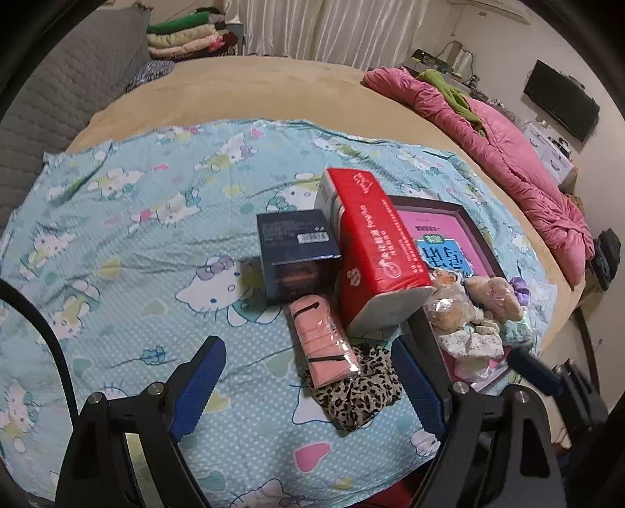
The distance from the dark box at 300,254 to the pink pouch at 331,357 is 9.8 cm.
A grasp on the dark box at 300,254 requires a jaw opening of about 7.4 cm.
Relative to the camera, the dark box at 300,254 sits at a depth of 22.1 cm.
